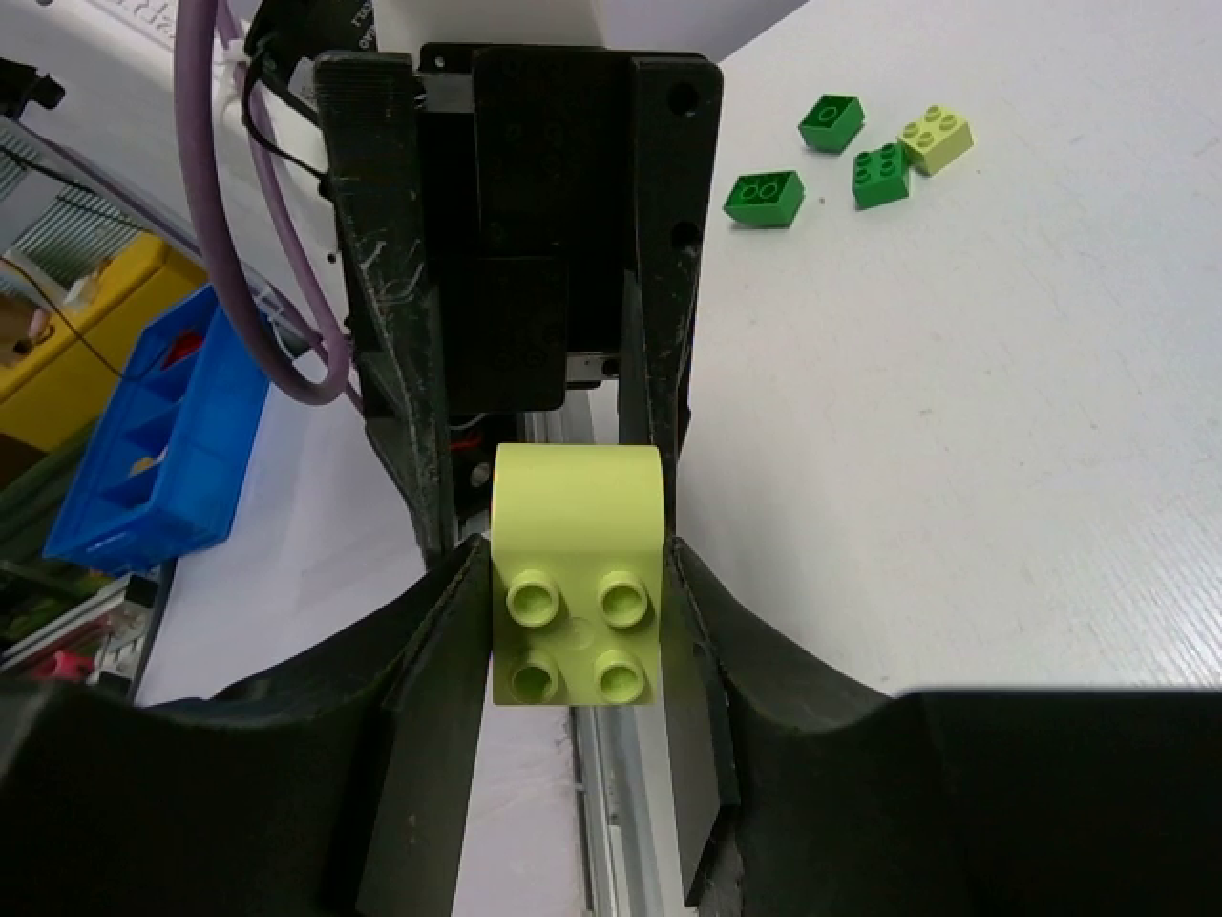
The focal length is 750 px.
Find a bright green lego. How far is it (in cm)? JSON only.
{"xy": [766, 199], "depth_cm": 52.3}
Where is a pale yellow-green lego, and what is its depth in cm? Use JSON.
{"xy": [579, 511], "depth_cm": 13.7}
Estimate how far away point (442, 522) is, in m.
0.169
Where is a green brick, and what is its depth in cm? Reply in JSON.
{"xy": [881, 170], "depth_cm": 47.5}
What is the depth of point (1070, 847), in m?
0.030
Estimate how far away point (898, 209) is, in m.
0.480
